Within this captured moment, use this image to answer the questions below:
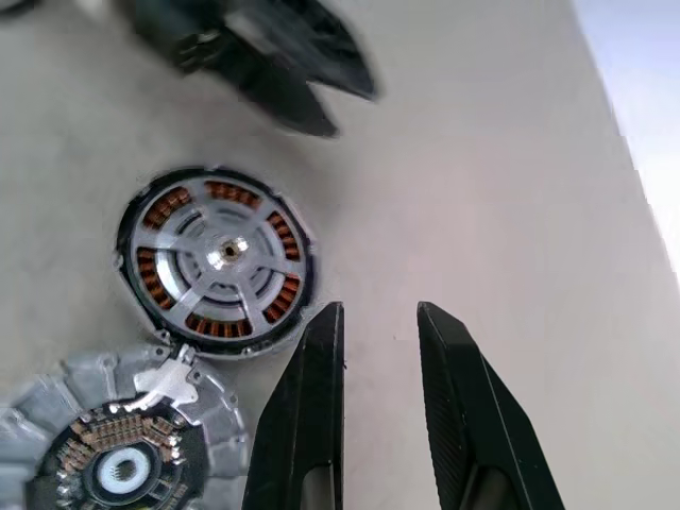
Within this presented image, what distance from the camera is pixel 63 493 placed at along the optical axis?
4.99 inches

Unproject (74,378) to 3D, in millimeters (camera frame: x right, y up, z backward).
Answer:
(-86, -42, -138)

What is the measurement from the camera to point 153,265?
16.9cm

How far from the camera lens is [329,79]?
180 millimetres

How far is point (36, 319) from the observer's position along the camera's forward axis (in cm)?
15.4

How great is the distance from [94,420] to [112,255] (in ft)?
0.226

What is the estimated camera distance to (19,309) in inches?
6.02

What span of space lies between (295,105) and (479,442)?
16.6 centimetres

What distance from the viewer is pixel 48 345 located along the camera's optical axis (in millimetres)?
151

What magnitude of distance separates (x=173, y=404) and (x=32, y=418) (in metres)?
0.041

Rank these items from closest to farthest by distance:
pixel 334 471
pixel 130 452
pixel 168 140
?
pixel 334 471
pixel 130 452
pixel 168 140

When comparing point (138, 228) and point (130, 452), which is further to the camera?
point (138, 228)

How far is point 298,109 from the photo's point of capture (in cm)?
19.5

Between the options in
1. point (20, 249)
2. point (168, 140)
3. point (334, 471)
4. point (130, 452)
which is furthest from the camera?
point (168, 140)

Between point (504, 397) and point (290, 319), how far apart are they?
0.129 meters

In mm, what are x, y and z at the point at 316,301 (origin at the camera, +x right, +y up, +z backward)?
(-10, -25, -215)

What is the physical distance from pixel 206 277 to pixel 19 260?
2.74 inches

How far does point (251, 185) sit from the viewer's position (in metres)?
0.198

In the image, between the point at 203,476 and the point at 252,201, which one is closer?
the point at 203,476

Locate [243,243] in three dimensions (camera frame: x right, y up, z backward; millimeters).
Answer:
(-41, 4, -189)

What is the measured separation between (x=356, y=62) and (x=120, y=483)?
18.0cm

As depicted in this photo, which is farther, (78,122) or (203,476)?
(78,122)

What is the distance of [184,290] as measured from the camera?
0.171 meters
